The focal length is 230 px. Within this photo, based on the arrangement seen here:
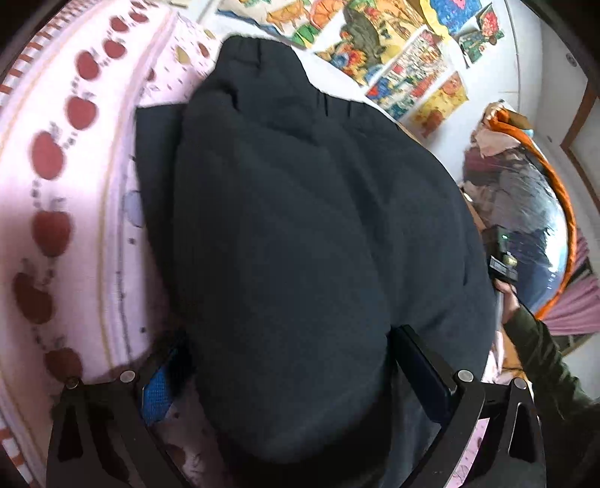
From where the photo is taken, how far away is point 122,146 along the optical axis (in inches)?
2.51

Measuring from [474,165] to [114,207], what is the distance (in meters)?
0.87

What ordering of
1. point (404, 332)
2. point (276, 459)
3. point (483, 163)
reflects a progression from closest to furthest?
point (276, 459) → point (404, 332) → point (483, 163)

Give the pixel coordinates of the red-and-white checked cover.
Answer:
(23, 64)

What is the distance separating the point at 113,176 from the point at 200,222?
40 millimetres

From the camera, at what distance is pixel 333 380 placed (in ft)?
0.24

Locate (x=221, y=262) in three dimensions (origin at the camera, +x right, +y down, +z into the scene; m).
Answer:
(-0.025, 0.001, 0.074)

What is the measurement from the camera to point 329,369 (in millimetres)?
74

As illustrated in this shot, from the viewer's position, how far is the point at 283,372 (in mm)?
68

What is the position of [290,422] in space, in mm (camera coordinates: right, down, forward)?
(-2, 54, 64)

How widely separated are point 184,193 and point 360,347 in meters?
0.09

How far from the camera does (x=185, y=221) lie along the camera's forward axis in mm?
80

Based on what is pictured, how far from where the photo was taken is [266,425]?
62 millimetres

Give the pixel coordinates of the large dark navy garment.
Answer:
[300, 225]

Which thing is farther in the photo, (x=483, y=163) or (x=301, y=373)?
(x=483, y=163)

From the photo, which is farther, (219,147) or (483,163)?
(483,163)

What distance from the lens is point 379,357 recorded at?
0.09 metres

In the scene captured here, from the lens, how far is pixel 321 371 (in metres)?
0.07

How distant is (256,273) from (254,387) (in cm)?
3.7
